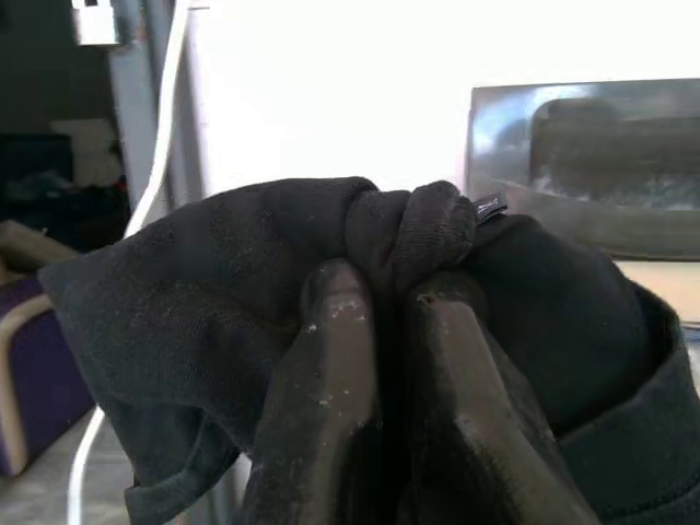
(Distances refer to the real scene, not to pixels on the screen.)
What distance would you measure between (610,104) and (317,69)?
38.6 cm

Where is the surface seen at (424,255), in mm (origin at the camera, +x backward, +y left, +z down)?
(-81, -13, -1)

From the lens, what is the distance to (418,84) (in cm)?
62.3

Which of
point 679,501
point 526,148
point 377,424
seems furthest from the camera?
point 526,148

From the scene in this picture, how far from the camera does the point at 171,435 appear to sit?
104 mm

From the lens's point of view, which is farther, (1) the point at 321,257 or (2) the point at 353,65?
(2) the point at 353,65

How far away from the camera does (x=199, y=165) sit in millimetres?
646

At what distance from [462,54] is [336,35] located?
0.176 m

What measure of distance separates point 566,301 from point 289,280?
2.29 inches

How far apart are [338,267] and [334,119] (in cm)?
61.3

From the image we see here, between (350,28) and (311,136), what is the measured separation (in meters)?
0.157

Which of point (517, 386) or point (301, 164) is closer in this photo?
point (517, 386)

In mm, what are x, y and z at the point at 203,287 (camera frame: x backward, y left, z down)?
(-96, 33, 6)

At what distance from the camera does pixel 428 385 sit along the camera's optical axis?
0.061m

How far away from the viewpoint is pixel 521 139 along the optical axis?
1.861 ft

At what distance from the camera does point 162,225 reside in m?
0.104

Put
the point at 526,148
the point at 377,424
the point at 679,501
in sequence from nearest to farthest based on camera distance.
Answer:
the point at 377,424, the point at 679,501, the point at 526,148

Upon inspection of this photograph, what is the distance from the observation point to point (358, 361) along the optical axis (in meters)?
0.060

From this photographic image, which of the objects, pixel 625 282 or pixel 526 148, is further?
pixel 526 148

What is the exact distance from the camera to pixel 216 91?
63.8cm

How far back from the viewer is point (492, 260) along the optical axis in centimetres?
9.3

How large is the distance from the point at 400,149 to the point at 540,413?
623 millimetres

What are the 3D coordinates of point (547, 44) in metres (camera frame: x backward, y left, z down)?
(-0.574, -0.250, -0.280)
